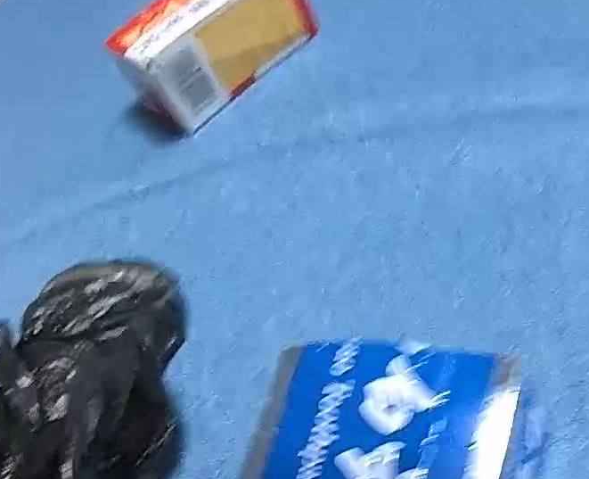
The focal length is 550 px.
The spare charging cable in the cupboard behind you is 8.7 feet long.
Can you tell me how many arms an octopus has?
An octopus has eight arms.
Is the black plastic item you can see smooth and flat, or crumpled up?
The black plastic item is crumpled up.
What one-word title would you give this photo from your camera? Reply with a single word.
Packaging
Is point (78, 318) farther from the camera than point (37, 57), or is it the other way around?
Point (37, 57).
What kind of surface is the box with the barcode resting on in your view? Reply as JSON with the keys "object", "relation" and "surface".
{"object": "box with barcode", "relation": "on", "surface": "blue fabric-like surface"}
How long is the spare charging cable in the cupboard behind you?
The spare charging cable is 8.7 feet long.
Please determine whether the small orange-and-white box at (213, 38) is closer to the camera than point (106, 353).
No.
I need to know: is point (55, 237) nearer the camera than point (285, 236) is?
No.
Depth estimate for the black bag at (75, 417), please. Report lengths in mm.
125 millimetres.
